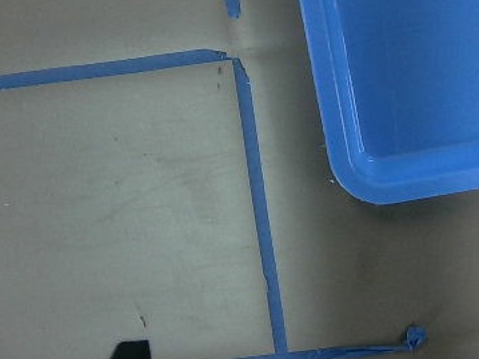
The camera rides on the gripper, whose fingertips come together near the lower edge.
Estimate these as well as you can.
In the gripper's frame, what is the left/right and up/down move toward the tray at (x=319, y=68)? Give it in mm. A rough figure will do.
3 mm to the right, 67 mm up.

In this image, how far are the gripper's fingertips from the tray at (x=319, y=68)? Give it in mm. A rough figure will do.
Approximately 256 mm.

